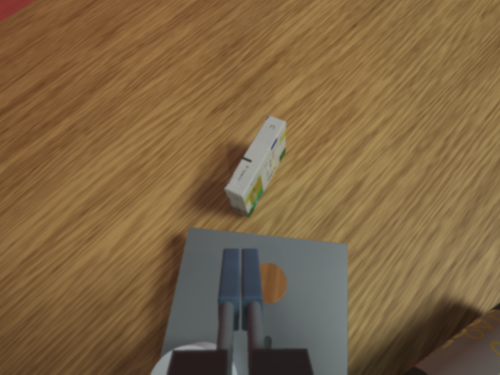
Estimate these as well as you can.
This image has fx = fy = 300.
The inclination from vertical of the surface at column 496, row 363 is 52 degrees.
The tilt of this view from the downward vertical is 24 degrees.
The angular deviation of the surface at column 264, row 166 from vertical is 1 degree.
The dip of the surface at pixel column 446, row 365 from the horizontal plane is 63 degrees.
